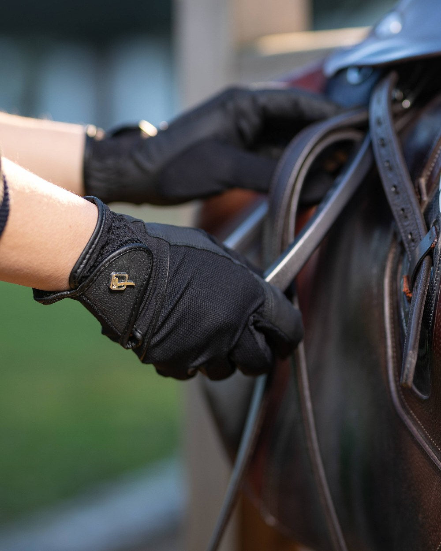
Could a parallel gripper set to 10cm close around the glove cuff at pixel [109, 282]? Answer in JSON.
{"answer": true}

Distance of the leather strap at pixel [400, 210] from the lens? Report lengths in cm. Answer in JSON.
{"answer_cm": 59.8}

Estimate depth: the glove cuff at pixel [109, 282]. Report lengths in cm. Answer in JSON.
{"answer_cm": 57.8}

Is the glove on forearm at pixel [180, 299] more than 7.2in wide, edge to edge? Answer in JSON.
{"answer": false}

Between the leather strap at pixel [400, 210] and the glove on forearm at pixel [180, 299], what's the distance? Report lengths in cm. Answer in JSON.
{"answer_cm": 16.7}

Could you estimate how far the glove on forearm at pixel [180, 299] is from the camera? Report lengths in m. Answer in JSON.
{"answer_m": 0.596}

